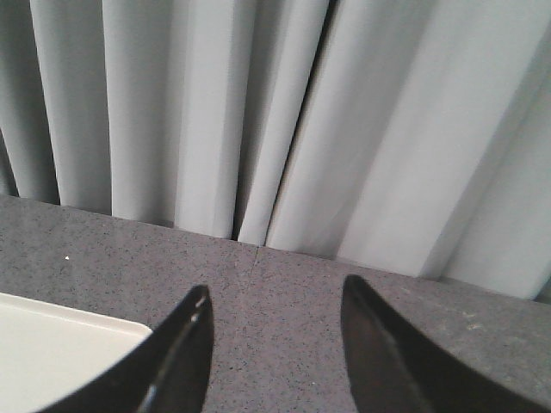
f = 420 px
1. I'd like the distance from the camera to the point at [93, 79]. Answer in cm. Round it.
roughly 58 centimeters
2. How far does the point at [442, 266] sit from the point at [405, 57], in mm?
roughly 322 millimeters
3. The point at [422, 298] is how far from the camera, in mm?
roughly 606 millimeters
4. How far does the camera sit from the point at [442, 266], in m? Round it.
roughly 0.65 meters
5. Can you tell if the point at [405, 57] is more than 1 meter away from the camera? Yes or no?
no
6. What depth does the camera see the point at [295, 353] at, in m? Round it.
roughly 0.50 meters
